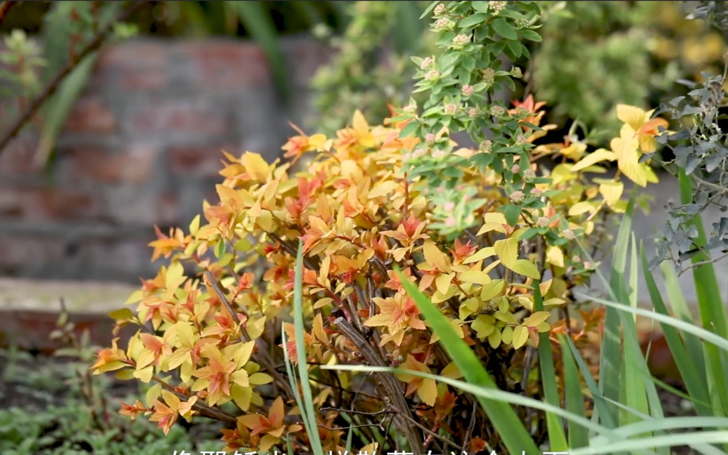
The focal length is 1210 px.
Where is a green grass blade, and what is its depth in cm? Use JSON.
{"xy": [480, 393], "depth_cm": 107.1}
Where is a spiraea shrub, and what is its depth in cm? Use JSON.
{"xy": [363, 289], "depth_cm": 134.2}
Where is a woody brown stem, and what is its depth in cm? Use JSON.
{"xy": [247, 337], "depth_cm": 130.2}
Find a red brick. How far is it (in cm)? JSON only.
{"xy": [180, 118], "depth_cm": 254.9}
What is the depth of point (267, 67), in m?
2.596
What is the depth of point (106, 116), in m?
2.506
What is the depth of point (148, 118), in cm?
252.9
